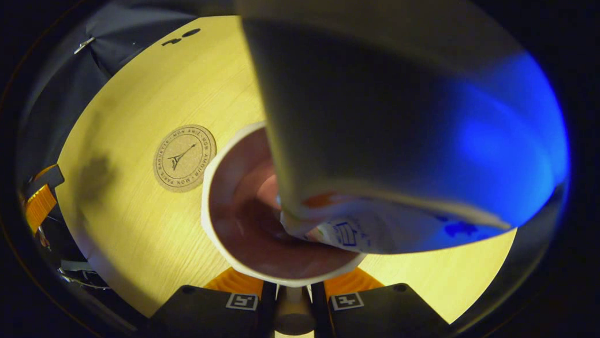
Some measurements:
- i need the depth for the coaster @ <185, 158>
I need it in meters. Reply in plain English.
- The coaster @ <185, 158> has a depth from the camera of 0.18 m.
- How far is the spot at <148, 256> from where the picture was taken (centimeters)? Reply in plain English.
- The spot at <148, 256> is at a depth of 14 cm.
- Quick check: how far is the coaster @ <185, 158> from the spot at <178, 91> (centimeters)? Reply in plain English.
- The distance of the coaster @ <185, 158> from the spot at <178, 91> is about 14 cm.
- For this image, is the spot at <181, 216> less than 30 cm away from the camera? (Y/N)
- Y
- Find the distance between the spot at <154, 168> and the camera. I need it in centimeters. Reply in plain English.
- The spot at <154, 168> lies at roughly 18 cm from the camera.
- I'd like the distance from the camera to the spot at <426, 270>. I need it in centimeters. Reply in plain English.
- The spot at <426, 270> appears at a camera distance of 15 cm.
